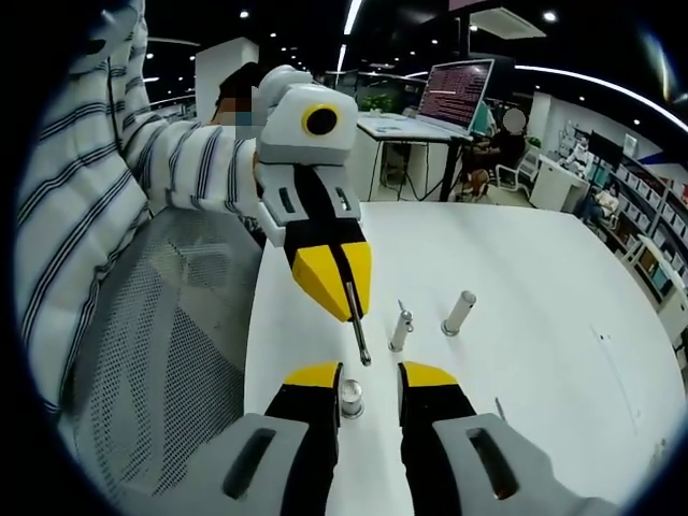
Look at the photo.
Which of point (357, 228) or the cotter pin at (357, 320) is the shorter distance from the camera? The cotter pin at (357, 320)
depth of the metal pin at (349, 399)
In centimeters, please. Around 14.8 cm
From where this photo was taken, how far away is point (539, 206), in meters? Around 2.531 m
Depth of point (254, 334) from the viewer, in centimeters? Around 25.1 cm
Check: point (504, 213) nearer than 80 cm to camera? Yes
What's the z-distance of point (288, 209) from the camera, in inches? Around 5.7 in
